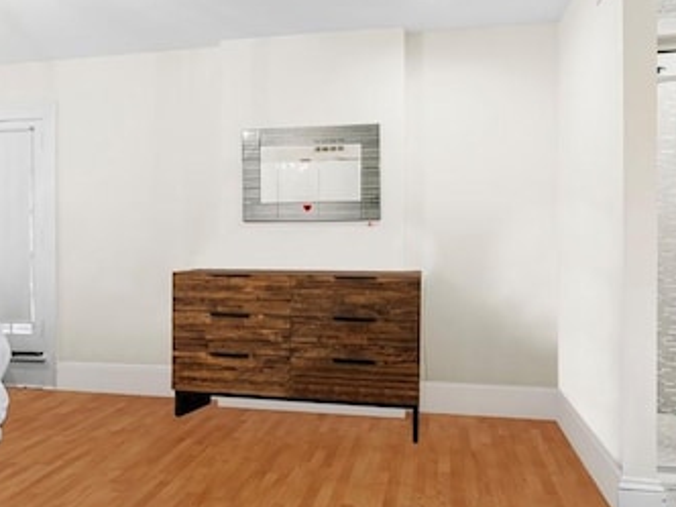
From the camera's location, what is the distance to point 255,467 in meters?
2.83

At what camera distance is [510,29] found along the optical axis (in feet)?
12.5

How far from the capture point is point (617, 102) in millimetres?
2389

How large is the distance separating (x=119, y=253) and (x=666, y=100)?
3.86 m

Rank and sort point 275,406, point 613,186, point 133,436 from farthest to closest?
point 275,406, point 133,436, point 613,186

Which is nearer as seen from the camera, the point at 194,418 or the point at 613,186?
the point at 613,186

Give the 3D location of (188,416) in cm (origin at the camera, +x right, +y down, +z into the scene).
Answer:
(-101, 109, 368)

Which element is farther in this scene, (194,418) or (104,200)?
(104,200)

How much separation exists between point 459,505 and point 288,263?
1.95 metres

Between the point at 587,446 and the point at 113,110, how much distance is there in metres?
3.92

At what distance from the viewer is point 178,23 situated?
142 inches

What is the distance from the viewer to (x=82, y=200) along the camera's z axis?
4.32 metres

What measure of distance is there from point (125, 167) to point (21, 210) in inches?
38.2

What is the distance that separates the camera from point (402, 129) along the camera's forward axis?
3.76 metres

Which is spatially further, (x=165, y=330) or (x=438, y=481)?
(x=165, y=330)

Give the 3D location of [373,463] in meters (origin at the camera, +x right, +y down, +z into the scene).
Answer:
(0.17, 1.09, 2.93)

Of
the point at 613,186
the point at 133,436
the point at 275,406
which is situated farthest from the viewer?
the point at 275,406

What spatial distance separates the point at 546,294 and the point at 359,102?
1.79 meters

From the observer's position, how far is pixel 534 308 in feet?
12.5

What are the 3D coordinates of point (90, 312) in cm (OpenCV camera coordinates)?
(-197, 47, 431)

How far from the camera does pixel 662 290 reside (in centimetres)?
337

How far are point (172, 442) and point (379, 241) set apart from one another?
181 cm

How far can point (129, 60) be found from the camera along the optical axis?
13.9 feet
